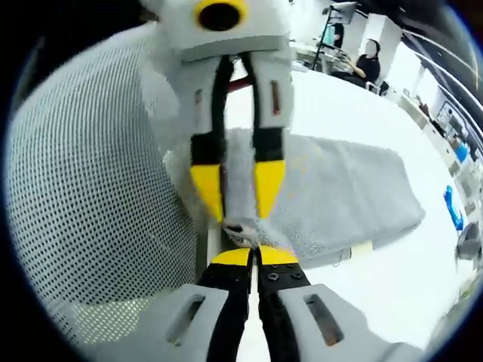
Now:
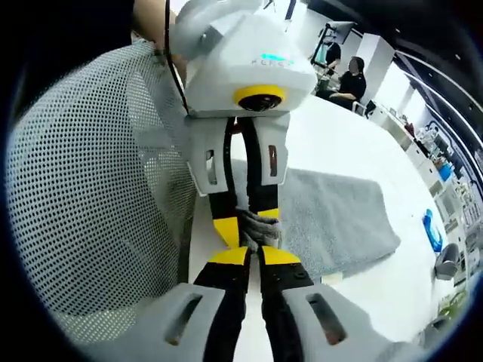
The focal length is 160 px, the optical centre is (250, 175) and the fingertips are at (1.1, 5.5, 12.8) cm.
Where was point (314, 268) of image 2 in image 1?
[342, 236]
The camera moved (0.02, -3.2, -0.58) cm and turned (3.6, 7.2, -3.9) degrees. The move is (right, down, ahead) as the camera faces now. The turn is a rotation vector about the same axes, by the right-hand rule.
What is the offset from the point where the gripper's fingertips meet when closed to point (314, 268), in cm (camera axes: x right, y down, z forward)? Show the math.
Match in image 1: (342, 236)
Lens distortion: too large to triangulate
Depth by eye ≈ 16.8 cm
Right of the camera ≈ 8.2 cm
Down from the camera ≈ 11.9 cm
Offset = (right, down, depth) − fingertips = (8.2, 11.9, 16.8) − (1.1, 5.5, 12.8) = (7.1, 6.4, 4.0) cm
Would the fingertips close on that exact spot? no
